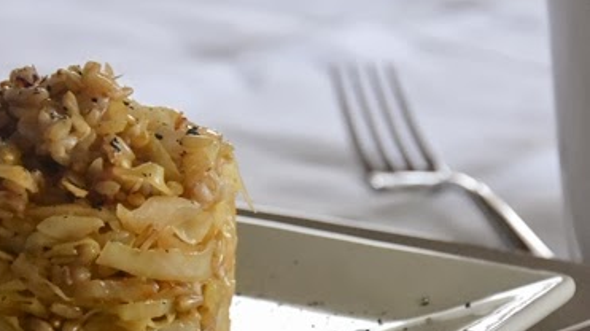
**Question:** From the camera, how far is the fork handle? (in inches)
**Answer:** The fork handle sits about 31.1 inches away.

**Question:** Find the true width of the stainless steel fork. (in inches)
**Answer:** Around 0.8 inches across.

